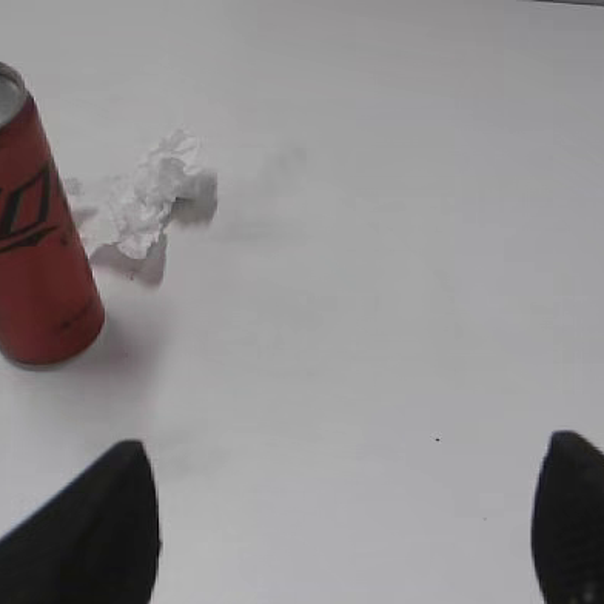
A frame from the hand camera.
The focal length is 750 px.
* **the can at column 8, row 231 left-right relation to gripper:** left
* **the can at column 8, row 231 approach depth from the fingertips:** 20.8 cm
